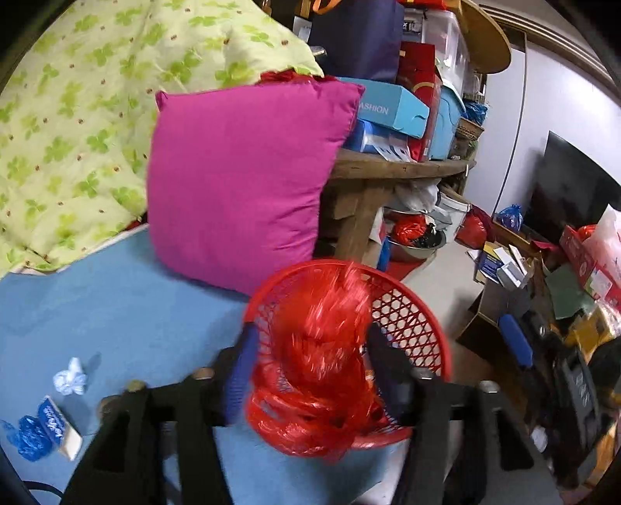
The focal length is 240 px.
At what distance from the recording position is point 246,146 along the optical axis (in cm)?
27.7

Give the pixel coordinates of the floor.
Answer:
(458, 272)

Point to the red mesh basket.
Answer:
(411, 311)

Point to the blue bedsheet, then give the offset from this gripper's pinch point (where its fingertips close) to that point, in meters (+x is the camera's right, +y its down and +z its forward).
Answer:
(116, 311), offset (-0.372, 0.051, 0.210)

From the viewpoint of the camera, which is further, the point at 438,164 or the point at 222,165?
the point at 438,164

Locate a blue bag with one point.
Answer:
[27,441]

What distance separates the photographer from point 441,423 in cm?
4.7

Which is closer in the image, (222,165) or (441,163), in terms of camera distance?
(222,165)

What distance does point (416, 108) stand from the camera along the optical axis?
0.463 m

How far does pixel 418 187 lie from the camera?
1.012 metres

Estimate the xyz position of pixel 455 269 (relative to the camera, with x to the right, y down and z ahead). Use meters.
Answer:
(0.948, 0.019, 1.354)

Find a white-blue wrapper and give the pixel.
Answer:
(70, 379)

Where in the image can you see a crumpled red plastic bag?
(318, 369)

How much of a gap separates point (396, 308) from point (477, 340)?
810mm

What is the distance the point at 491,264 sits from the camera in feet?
4.425

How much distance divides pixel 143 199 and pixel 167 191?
48.0 cm

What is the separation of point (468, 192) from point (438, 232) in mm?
867

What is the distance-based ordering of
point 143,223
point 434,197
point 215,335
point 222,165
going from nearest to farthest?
point 222,165 < point 215,335 < point 143,223 < point 434,197

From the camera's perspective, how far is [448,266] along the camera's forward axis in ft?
4.522

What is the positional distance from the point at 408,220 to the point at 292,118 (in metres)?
1.047

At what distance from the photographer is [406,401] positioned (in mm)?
65

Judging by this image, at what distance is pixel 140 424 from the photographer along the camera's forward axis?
0.145 ft

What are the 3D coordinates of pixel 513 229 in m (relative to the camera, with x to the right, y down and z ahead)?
(1.722, -0.317, 1.449)
